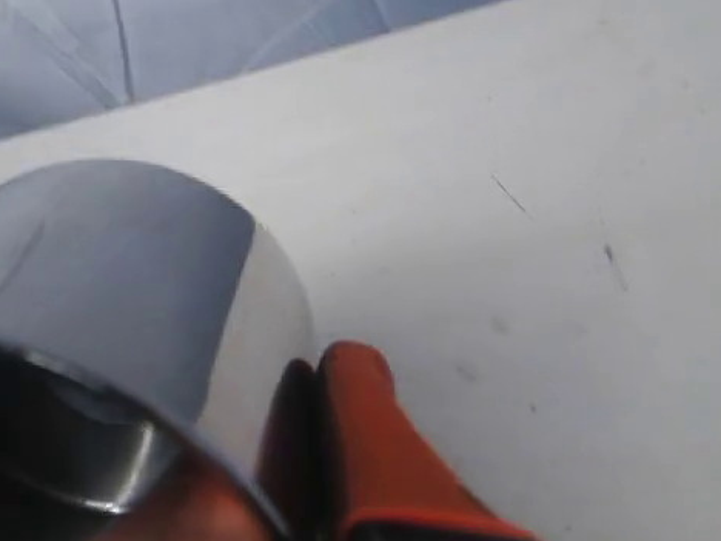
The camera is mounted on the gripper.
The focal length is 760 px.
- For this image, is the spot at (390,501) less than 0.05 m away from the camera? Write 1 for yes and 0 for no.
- 0
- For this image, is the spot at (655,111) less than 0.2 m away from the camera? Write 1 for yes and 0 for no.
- 0
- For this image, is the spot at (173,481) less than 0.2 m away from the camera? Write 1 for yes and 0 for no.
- 1
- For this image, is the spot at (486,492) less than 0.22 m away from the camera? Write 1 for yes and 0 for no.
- 0
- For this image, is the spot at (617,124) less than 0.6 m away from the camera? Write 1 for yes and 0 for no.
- 1
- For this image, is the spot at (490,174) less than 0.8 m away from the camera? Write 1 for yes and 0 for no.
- 1
